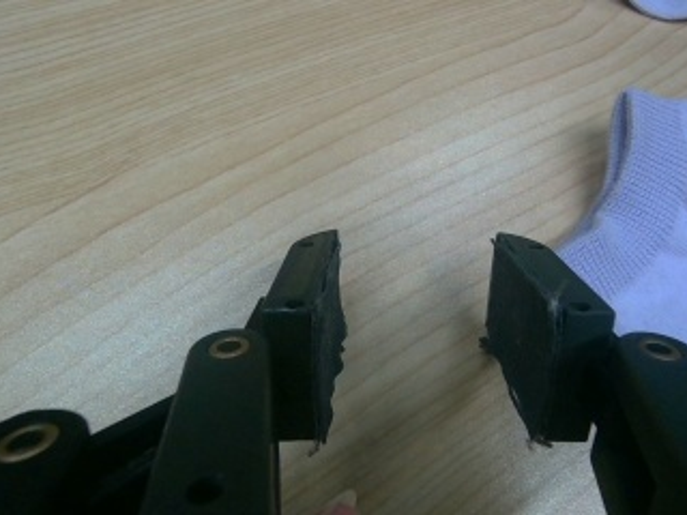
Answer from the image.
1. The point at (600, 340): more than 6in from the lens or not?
No.
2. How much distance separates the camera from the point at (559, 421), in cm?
Around 7.2cm.
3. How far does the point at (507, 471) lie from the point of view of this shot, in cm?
Around 9.6cm.
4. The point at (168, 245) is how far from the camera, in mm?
Around 119mm.
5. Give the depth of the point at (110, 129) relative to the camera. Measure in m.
Around 0.134m.
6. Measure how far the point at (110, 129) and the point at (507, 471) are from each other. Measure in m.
Around 0.134m.
